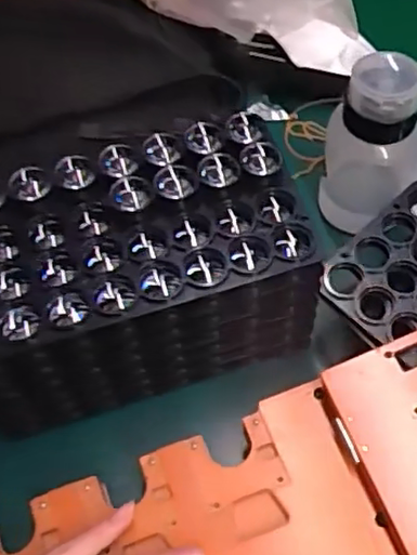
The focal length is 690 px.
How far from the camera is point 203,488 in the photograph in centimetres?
35.9

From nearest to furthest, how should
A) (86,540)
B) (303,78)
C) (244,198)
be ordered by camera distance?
(86,540) < (244,198) < (303,78)

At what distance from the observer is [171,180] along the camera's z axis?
364 mm

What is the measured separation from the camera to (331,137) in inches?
17.97

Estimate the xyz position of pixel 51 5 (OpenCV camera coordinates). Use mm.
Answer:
(-119, -206, 551)

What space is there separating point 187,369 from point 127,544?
0.356 feet

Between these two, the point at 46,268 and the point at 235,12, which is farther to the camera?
the point at 235,12

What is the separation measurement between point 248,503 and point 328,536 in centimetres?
4.5

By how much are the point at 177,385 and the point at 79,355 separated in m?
0.08

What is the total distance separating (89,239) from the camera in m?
0.36

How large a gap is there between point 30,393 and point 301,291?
0.16 meters

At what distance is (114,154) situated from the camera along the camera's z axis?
0.37 meters

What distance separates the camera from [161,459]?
36.9 centimetres

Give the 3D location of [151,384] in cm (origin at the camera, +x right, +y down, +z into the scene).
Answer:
(-3.4, 6.5, 41.4)

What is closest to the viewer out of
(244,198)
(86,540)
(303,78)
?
(86,540)

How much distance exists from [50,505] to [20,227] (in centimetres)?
14.6

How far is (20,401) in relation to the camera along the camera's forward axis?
0.39 metres

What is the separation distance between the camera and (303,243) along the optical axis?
0.36 metres

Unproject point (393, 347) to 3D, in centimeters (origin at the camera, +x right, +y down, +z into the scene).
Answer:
(10.0, 3.8, 36.4)

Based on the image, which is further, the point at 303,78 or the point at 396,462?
the point at 303,78

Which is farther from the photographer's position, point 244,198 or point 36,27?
point 36,27

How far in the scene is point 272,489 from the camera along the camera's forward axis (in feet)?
1.17

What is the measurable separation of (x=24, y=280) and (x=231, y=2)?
0.32 m
